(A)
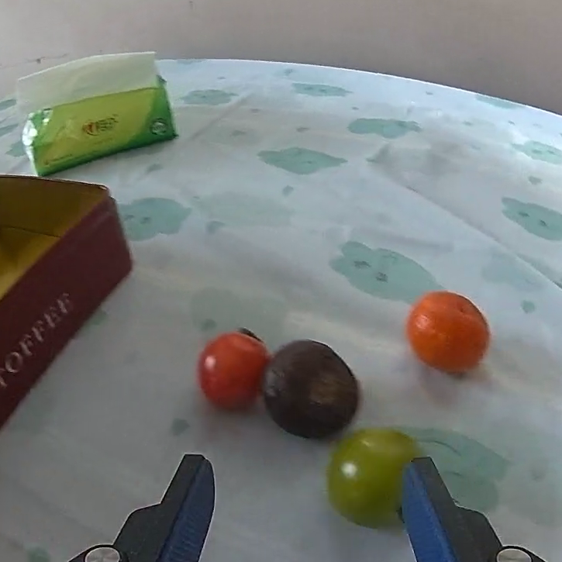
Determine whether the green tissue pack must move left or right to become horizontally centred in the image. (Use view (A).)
right

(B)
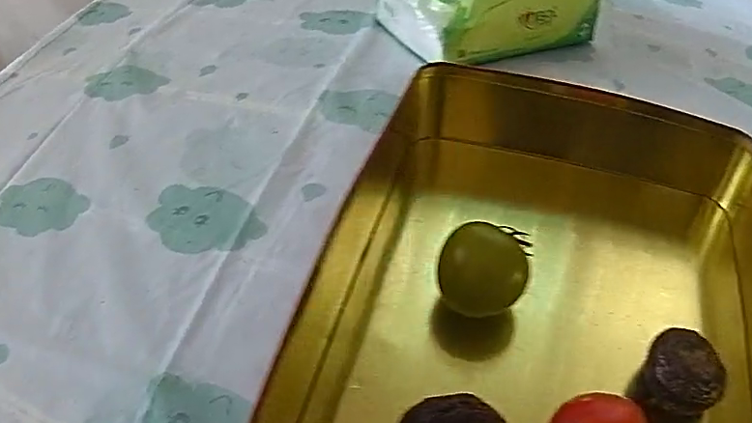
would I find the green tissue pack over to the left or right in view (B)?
right

